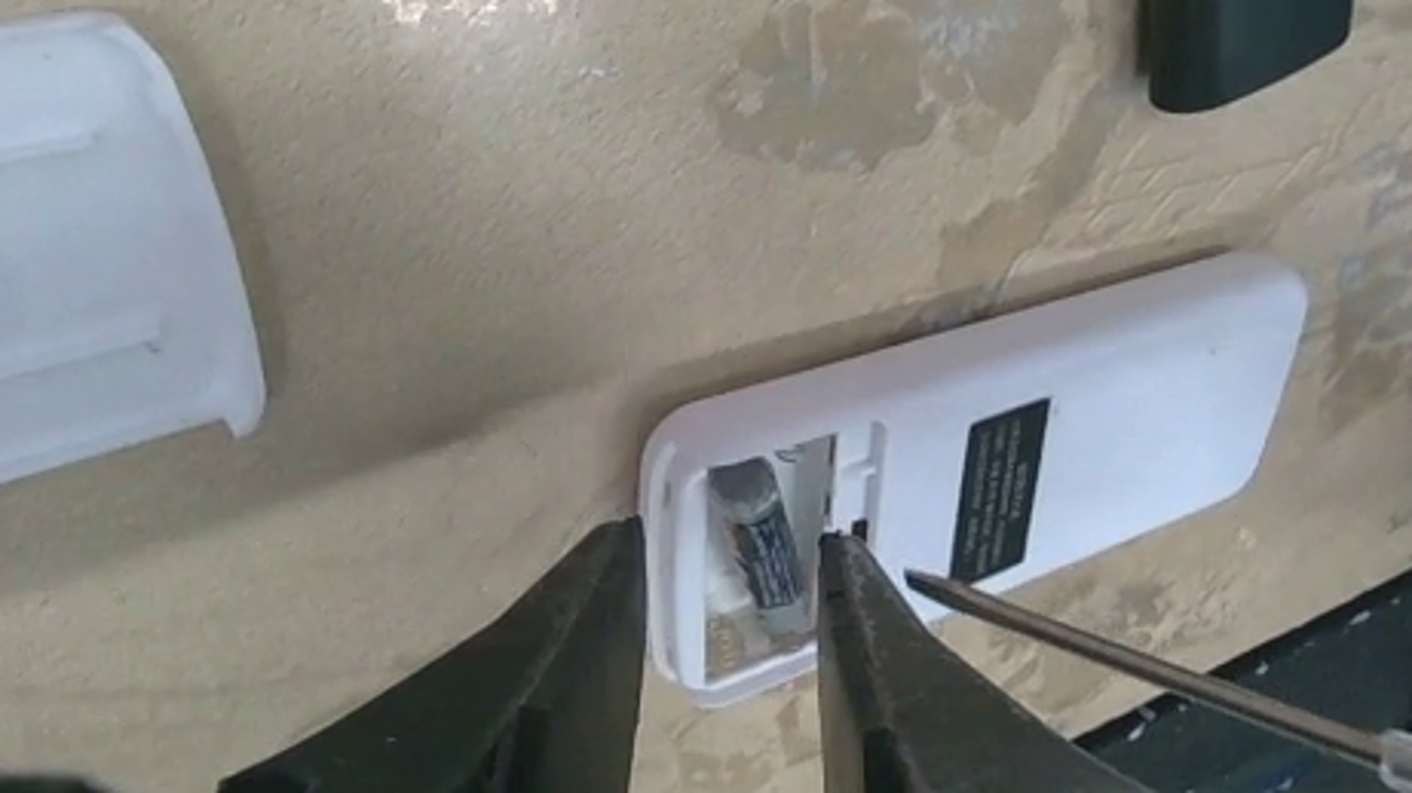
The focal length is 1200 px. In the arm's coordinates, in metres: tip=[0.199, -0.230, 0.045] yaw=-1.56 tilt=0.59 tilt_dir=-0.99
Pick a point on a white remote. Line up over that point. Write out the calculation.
White remote: at (1052, 469)
Spot straight below the gripper: (617, 414)
Error right in the image ~ 0.073 m
Error up in the image ~ -0.026 m
Image right, in the arm's axes = (cos(yaw), sin(yaw)) = (cos(-1.56), sin(-1.56)) = (0.011, -1.000)
Image up, in the arm's axes = (-sin(yaw), cos(yaw)) = (1.000, 0.011)
Move = error right * image right + error up * image up = 0.073 * (0.011, -1.000) + (-0.026) * (1.000, 0.011) = (-0.025, -0.073) m
Goal = tip + move = (0.199, -0.230) + (-0.025, -0.073) = (0.174, -0.303) m
Distance to move = sqrt((-0.025)**2 + (-0.073)**2) = 0.077 m
Lined up already (within 0.02 m)? 0.077 >= 0.02, so no
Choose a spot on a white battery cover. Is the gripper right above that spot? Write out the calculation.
White battery cover: at (26, 240)
Spot straight below the gripper: (617, 414)
Error right in the image ~ -0.064 m
Error up in the image ~ 0.044 m
Image right, in the arm's axes = (cos(yaw), sin(yaw)) = (cos(-1.56), sin(-1.56)) = (0.011, -1.000)
Image up, in the arm's axes = (-sin(yaw), cos(yaw)) = (1.000, 0.011)
Move = error right * image right + error up * image up = -0.064 * (0.011, -1.000) + 0.044 * (1.000, 0.011) = (0.043, 0.064) m
Goal = tip + move = (0.199, -0.230) + (0.043, 0.064) = (0.242, -0.166) m
Distance to move = sqrt(0.043**2 + 0.064**2) = 0.077 m
Lined up (within 0.02 m)? 0.077 >= 0.02, so no
